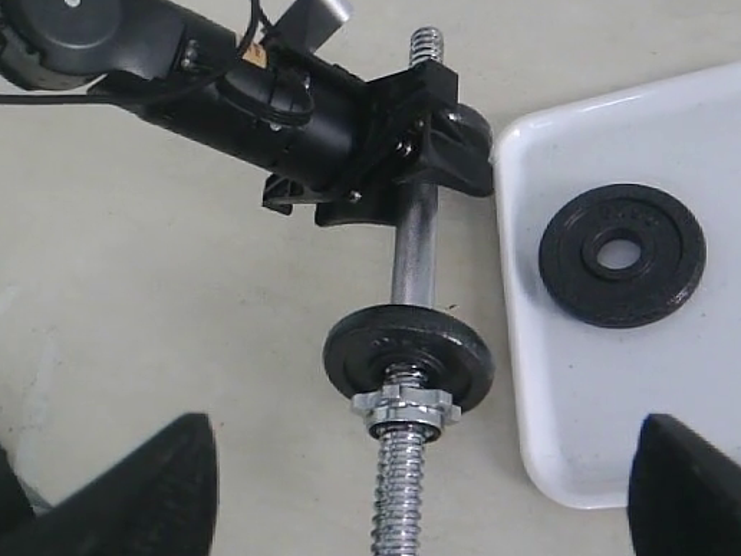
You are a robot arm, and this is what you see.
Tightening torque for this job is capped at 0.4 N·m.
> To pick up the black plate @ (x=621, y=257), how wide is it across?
91 mm
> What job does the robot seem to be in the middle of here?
Assembling or disassembling a dumbbell
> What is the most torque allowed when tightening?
0.4 N·m
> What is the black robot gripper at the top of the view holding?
It is holding a threaded metal bar near its upper end.
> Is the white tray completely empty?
No, a black disc is in it
